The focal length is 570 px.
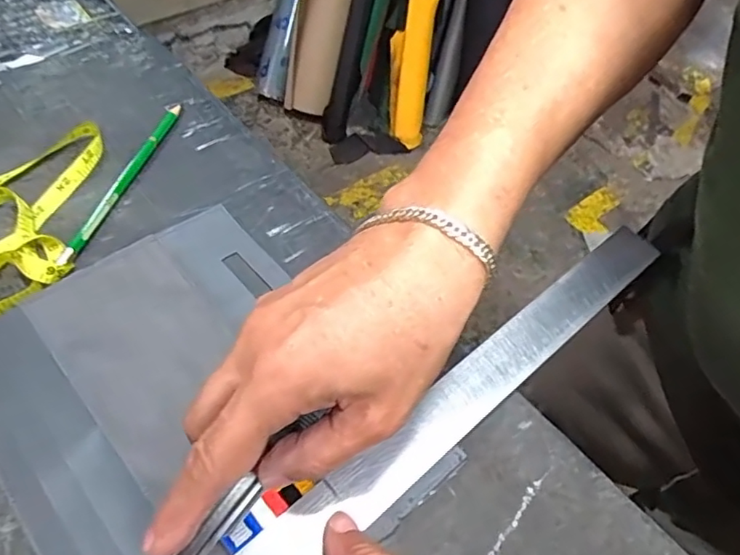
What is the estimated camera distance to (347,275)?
0.751 ft

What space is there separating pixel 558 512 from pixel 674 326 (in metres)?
0.238

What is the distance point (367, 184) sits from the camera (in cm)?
167.9

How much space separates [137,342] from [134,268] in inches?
1.91

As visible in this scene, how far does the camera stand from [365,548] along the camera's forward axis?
0.234 metres

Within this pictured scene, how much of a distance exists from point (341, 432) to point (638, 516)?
160 mm

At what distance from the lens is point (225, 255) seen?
35.4cm

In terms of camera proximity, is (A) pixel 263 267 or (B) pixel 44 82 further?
(B) pixel 44 82

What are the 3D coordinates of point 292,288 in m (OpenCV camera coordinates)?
(-0.032, 0.004, 0.236)

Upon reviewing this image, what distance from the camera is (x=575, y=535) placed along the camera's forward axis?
0.887 feet

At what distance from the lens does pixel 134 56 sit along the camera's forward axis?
471 millimetres

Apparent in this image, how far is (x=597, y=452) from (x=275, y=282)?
354 mm

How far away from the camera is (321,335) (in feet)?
0.699

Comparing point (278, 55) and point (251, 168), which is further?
point (278, 55)

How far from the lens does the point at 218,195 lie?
384mm

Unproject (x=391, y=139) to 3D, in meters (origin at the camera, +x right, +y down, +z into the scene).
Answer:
(0.068, -0.436, 1.793)

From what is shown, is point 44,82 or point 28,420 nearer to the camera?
point 28,420

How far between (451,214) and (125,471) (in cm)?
19.6

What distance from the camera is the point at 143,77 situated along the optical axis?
0.459m

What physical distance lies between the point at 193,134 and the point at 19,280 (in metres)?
0.157

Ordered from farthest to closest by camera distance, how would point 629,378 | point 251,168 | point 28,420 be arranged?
point 629,378
point 251,168
point 28,420

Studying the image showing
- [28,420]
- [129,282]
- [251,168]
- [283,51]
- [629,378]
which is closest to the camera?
[28,420]

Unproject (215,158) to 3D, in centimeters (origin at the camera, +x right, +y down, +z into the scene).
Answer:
(-11.1, -8.5, 40.8)
